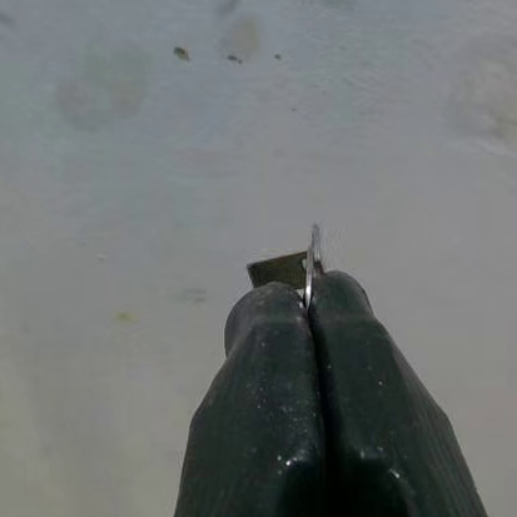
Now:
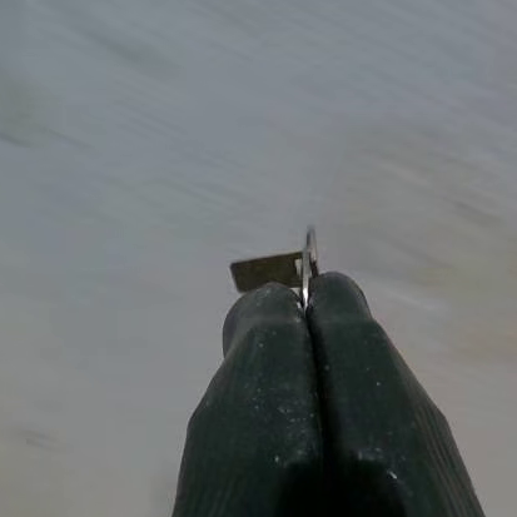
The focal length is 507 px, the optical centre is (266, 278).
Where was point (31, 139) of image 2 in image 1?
[222, 54]
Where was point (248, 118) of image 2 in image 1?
[372, 28]
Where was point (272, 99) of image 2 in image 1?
[387, 16]
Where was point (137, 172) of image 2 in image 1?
[295, 68]
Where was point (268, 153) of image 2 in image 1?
[382, 47]
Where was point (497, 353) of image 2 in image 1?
[510, 145]
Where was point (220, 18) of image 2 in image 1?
out of view
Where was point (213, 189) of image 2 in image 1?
[347, 73]
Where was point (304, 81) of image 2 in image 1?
[406, 5]
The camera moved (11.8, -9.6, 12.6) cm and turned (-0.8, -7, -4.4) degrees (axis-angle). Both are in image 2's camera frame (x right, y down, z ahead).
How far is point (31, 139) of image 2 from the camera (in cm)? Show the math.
Match in image 1: (222, 54)
Lens distortion: small
Corrected for the turn = (222, 54) rotated by (0.8, 7, 4.4) degrees = (302, 45)
Parallax in x = 302 − 31 = 271 px
Pixels from centre = 302 − 266 = 36 px
Depth = (focal length × move right − pixels from centre × move ahead) / parallax = (507 × 11.8 − 36 × 12.6) / 271 = (5982.6 − 453.6) / 271 = 5529 / 271 = 20.4 cm
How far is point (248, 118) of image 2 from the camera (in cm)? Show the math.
Match in image 1: (372, 28)
Lens distortion: small
Corrected for the turn = (372, 28) rotated by (0.8, 7, 4.4) degrees = (460, 21)
Parallax in x = 460 − 248 = 212 px
Pixels from centre = 460 − 266 = 194 px
Depth = (focal length × move right − pixels from centre × move ahead) / parallax = (507 × 11.8 − 194 × 12.6) / 212 = (5982.6 − 2444.4) / 212 = 3538.2 / 212 = 16.7 cm
